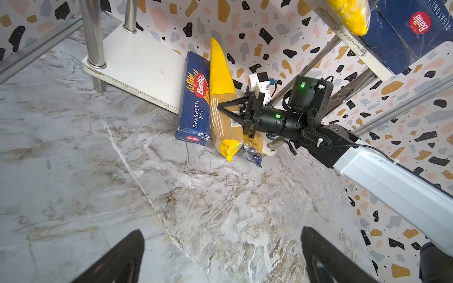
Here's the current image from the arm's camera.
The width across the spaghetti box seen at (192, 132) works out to seven centimetres.
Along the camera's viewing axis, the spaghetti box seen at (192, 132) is thirty-three centimetres out.
